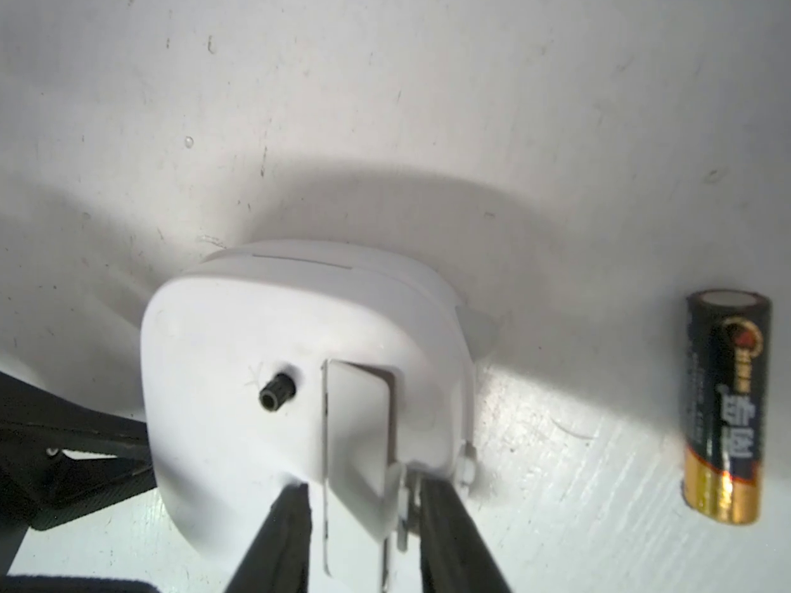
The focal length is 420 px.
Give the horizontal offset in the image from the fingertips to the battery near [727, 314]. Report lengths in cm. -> That's 8.3 cm right.
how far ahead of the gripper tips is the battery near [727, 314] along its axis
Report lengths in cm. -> Something like 1.4 cm.
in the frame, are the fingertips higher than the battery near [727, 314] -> No.
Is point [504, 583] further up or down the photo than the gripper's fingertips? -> In the photo, point [504, 583] appears further down.
